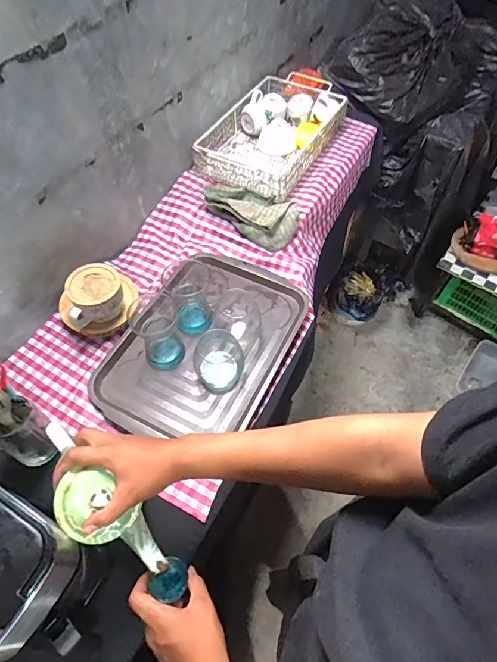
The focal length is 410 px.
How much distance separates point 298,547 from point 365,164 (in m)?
1.20

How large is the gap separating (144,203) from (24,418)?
593 mm

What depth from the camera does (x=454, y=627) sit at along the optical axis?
22.6cm

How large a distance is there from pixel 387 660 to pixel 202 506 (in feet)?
1.47

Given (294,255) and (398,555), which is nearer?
(398,555)

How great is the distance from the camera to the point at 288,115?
46.18 inches

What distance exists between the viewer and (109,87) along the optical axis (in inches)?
29.66

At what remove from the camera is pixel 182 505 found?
66.0 cm

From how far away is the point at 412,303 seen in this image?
181.8cm

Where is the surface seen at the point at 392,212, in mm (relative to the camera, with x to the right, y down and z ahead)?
(513, -422, 1450)

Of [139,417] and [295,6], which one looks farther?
[295,6]

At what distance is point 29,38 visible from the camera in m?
0.59

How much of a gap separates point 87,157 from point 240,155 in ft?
1.56

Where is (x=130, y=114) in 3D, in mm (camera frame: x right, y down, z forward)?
(-238, -439, 824)

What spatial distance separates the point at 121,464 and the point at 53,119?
1.905 ft

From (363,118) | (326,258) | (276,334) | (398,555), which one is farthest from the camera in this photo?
(326,258)

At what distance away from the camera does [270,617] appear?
1.18 m

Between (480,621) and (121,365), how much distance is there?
702mm

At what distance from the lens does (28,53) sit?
1.957 feet

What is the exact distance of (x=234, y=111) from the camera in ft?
3.70

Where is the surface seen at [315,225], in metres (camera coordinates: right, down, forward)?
(0.172, -0.271, 1.044)

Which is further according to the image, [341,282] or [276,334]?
[341,282]

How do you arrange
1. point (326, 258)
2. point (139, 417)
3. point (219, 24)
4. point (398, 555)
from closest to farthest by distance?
point (398, 555), point (139, 417), point (219, 24), point (326, 258)
